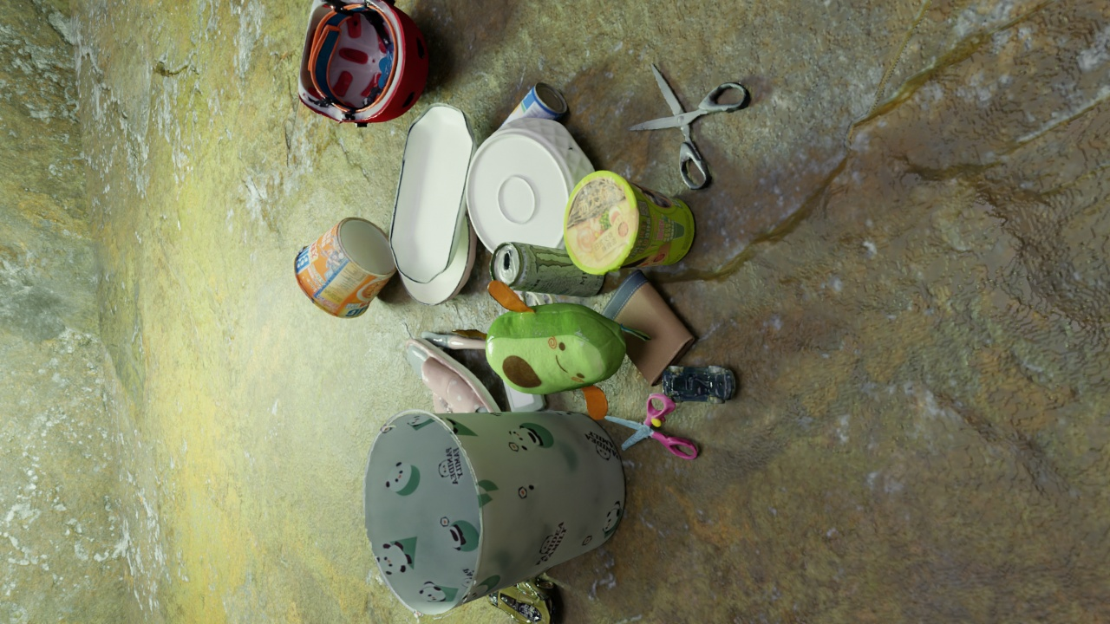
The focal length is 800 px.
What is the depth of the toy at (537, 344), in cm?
95.5
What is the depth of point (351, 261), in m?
1.276
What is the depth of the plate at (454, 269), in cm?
123.2
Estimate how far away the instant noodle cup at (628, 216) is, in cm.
89.6
